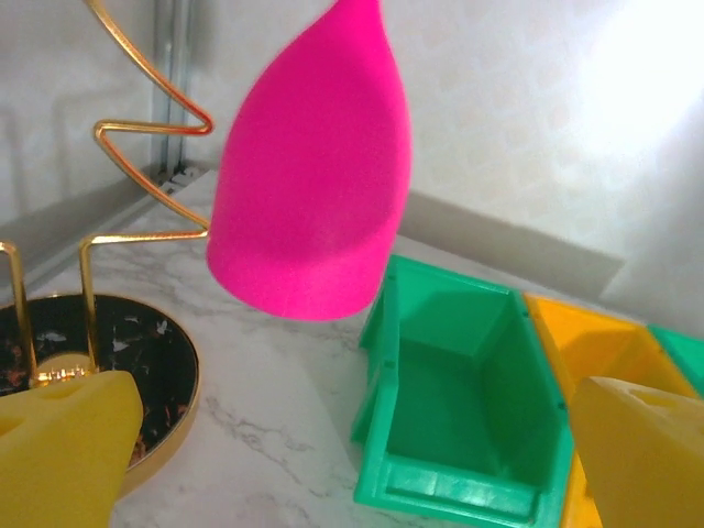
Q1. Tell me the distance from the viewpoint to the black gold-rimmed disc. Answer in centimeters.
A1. 29cm

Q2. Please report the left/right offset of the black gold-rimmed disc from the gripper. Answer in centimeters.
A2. left 15cm

